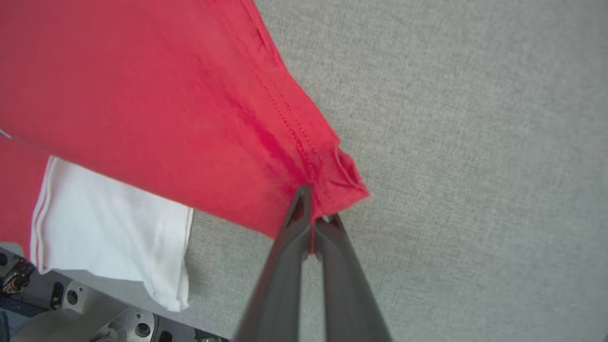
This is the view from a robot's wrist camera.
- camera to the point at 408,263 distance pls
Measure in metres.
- About 0.143 metres
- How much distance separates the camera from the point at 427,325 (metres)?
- About 0.147 metres
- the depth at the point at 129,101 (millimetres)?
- About 132 millimetres
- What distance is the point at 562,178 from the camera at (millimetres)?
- About 139 millimetres
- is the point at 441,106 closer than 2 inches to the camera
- No
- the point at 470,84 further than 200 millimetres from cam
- No
